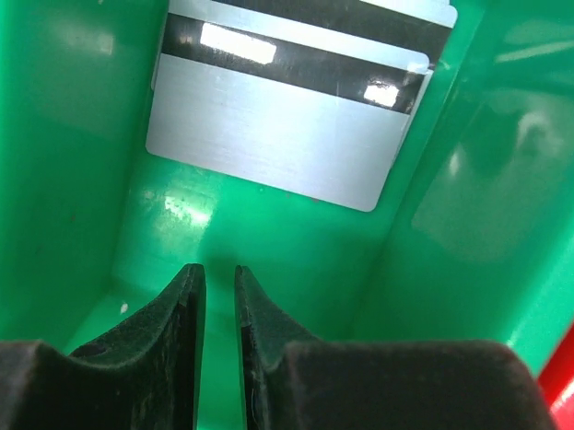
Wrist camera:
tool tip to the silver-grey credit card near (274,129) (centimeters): 5.6
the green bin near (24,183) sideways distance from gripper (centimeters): left: 4.1
